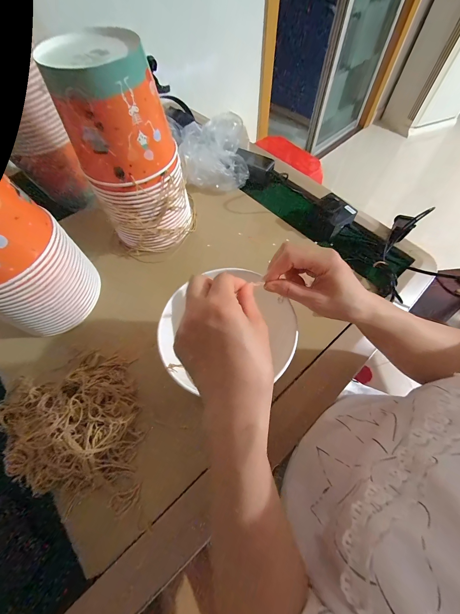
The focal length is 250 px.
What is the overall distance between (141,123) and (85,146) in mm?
86

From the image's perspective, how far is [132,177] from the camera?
38.4 centimetres

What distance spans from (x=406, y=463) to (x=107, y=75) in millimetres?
516

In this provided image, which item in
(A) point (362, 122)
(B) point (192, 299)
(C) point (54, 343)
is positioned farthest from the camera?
(A) point (362, 122)

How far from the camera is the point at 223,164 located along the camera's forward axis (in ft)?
1.867

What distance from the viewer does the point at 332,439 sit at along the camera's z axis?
1.087 ft

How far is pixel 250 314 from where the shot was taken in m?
0.200

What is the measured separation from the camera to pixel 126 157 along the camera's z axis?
14.25 inches

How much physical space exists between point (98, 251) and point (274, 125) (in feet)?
7.341

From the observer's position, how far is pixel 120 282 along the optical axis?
0.544m

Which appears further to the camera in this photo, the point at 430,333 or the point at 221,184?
the point at 221,184

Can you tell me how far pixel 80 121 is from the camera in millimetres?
324

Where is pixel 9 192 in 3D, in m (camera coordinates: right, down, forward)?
(-0.267, -0.138, 0.301)

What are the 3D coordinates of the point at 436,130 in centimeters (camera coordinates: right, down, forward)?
(156.5, -133.5, 188.3)

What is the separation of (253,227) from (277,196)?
10.1 centimetres

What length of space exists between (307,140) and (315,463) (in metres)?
2.476

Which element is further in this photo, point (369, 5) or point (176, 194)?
point (369, 5)

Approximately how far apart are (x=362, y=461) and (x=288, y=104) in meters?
2.556

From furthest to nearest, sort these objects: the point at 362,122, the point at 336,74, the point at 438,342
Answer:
the point at 362,122, the point at 336,74, the point at 438,342

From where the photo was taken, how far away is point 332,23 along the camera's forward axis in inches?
60.16

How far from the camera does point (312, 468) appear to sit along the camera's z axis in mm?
322

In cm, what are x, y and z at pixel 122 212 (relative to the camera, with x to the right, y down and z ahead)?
(-18.9, -16.6, 43.6)

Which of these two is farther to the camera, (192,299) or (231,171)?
(231,171)
